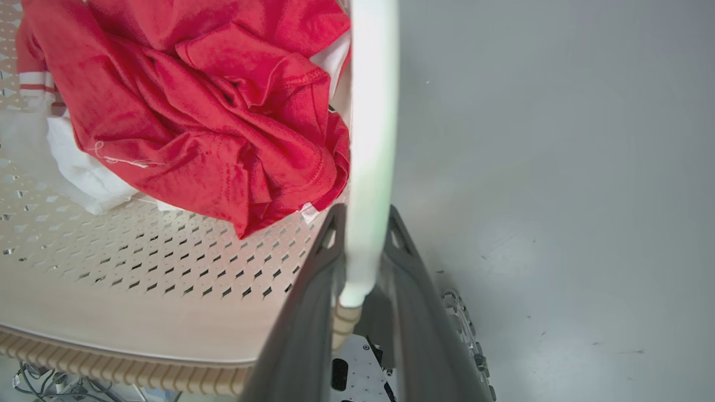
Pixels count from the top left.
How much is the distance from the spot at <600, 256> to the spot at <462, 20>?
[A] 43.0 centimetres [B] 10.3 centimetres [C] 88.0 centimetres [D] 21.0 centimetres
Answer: A
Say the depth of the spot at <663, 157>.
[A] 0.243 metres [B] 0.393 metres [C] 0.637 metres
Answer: B
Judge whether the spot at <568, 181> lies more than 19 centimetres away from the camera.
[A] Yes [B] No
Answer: A
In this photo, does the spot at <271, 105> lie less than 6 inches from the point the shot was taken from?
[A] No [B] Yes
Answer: A
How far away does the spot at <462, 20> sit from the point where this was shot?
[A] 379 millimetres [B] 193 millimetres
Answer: A
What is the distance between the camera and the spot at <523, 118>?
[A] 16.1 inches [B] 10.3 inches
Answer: A
